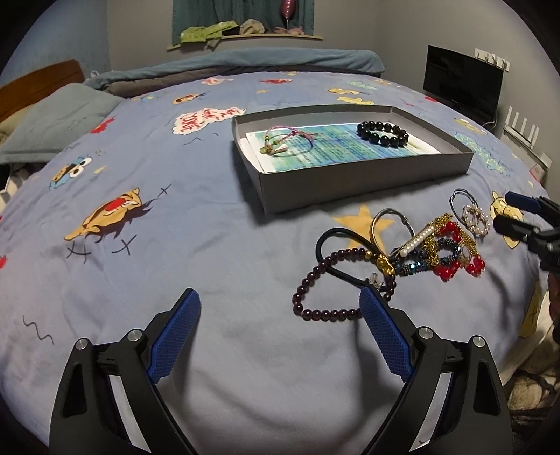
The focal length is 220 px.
camera to the spot at pixel x=258, y=326 distance pls
=> ~11.5 centimeters
Is the spot at pixel x=219, y=291 farther from the camera than the spot at pixel x=147, y=344, or is it the other way around?
=> the spot at pixel x=219, y=291
Please report the distance between the lens and the spot at pixel x=133, y=97.
=> ~74.6 centimeters
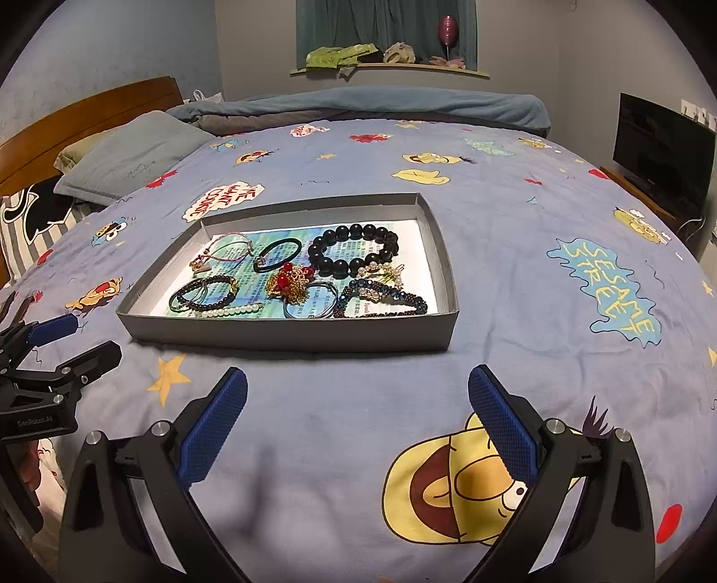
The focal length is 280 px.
camera to the spot at pixel x=330, y=482 distance pls
=> ~12.8 centimeters
Is the spot at pixel x=486, y=245 farther from the camera than the spot at pixel x=201, y=172, or is it the other way around?
=> the spot at pixel x=201, y=172
Please report the distance between the lens and the spot at pixel x=157, y=147.
=> ~76.1 centimeters
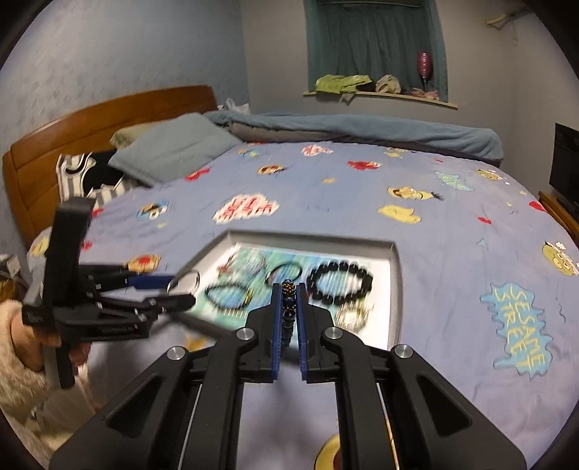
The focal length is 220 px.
camera to the spot at pixel x=248, y=387 distance pls
=> ~18.6 centimeters
Is the spot at pixel x=332, y=84 farther from the camera than the spot at pixel x=299, y=231, or is it the other way around?
=> the spot at pixel x=332, y=84
Please report the distance between the lens and the spot at pixel x=186, y=90.
=> ~133.6 centimeters
